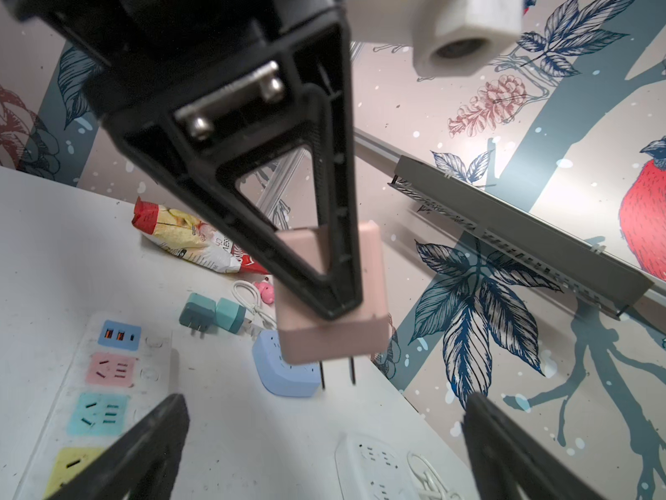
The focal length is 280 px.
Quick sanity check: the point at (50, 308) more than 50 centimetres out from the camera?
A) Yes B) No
B)
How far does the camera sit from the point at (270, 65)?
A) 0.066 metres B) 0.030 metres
A)
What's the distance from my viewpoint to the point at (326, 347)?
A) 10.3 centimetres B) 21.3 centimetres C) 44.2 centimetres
A)
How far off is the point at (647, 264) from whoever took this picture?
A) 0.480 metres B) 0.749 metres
A)
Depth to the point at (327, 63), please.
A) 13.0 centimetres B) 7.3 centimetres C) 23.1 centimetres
B)
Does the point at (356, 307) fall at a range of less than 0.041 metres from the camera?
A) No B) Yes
A)
